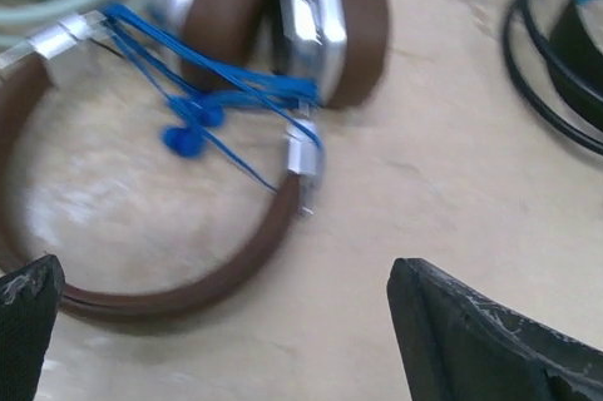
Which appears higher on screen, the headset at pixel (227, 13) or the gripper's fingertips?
the headset at pixel (227, 13)
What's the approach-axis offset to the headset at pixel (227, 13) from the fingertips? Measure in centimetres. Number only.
13.2
